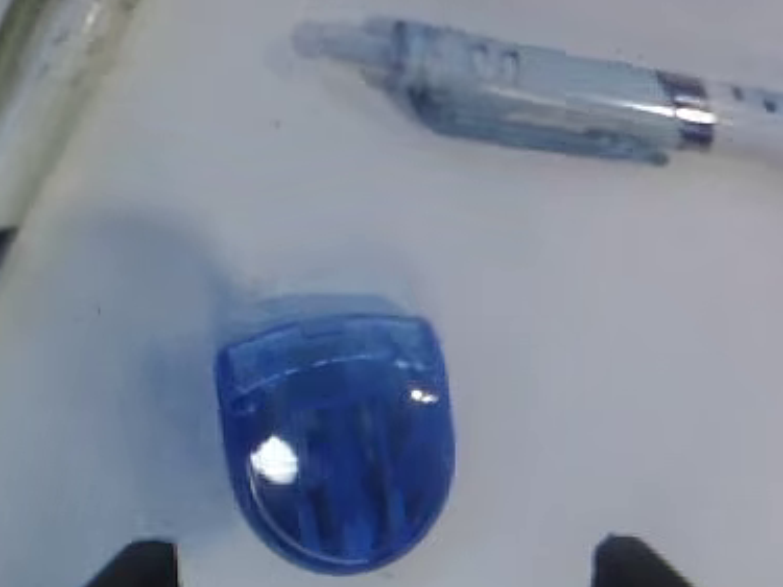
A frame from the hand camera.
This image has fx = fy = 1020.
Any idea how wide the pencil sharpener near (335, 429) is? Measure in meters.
Something like 0.036 m.

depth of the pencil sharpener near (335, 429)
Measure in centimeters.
It's 16.0 cm away.

